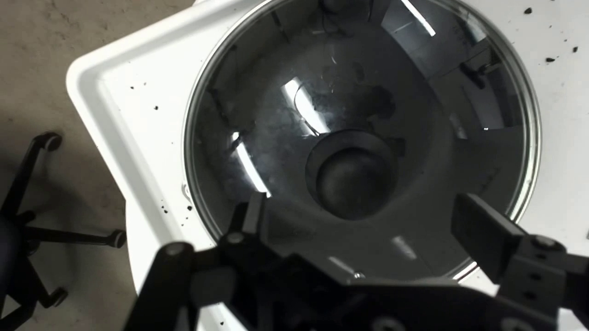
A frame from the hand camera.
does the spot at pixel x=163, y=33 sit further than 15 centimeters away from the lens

yes

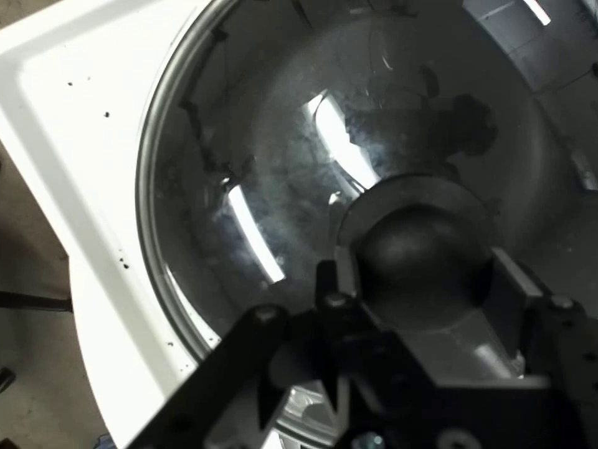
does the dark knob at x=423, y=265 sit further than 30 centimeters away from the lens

no

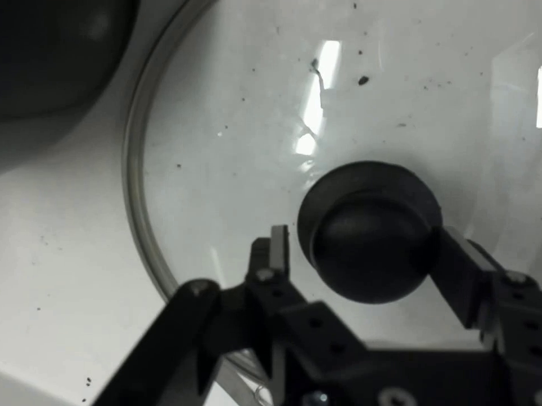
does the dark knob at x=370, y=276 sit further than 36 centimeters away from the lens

no

